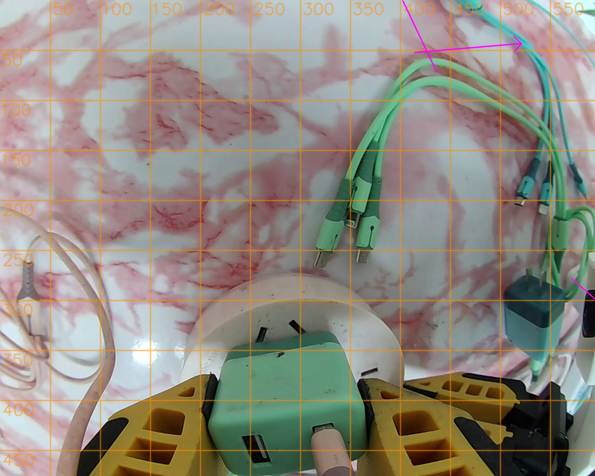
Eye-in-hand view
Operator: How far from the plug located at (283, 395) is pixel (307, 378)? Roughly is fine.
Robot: 1 centimeter.
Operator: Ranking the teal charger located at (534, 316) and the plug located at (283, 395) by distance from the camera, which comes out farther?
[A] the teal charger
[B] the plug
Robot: A
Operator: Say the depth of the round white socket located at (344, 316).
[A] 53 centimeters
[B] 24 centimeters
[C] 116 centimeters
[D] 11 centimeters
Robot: D
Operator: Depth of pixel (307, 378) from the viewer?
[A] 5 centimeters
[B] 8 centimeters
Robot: B
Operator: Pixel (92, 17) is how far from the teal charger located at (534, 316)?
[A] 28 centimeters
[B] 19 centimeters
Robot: A
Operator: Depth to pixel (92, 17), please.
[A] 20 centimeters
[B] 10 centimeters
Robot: B
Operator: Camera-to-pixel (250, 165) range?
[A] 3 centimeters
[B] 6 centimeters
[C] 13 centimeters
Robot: C
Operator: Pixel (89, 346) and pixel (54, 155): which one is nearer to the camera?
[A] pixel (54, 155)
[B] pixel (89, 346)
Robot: A
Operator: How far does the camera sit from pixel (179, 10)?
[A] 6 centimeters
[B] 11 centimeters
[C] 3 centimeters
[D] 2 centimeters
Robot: B
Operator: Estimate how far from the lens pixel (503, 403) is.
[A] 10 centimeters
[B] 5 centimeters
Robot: A
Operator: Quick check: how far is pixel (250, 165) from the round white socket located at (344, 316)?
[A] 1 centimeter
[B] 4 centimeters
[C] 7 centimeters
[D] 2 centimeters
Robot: C
